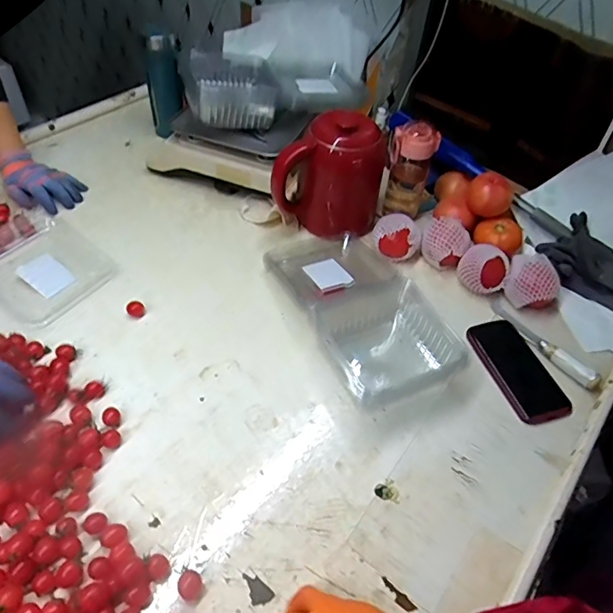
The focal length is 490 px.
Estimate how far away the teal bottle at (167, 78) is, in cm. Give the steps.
Opposite edges: (153, 31), (169, 136)
True size parallel to the image plane ≈ 22.7 cm
Apparent size = √((169 − 153)² + (136 − 31)²) = 106 px
Distance from the camera = focal length × true size ÷ apparent size = 490 × 22.7 ÷ 106 = 104.9 cm
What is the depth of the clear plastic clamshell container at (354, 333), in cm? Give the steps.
Opposite edges: (315, 238), (418, 392)
True size parallel to the image plane ≈ 29.2 cm
Apparent size = √((418 − 315)² + (392 − 238)²) = 185 px
Distance from the camera = focal length × true size ÷ apparent size = 490 × 29.2 ÷ 185 = 77.3 cm
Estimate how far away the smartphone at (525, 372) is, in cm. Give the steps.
Opposite edges: (481, 323), (553, 420)
True size parallel to the image plane ≈ 18.1 cm
Apparent size = √((553 − 481)² + (420 − 323)²) = 121 px
Distance from the camera = focal length × true size ÷ apparent size = 490 × 18.1 ÷ 121 = 73.3 cm
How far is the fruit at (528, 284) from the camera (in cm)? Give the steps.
Opposite edges: (503, 286), (560, 286)
True size parallel to the image plane ≈ 9.5 cm
Apparent size = 560 − 503 = 57 px
Distance from the camera = focal length × true size ÷ apparent size = 490 × 9.5 ÷ 57 = 81.7 cm
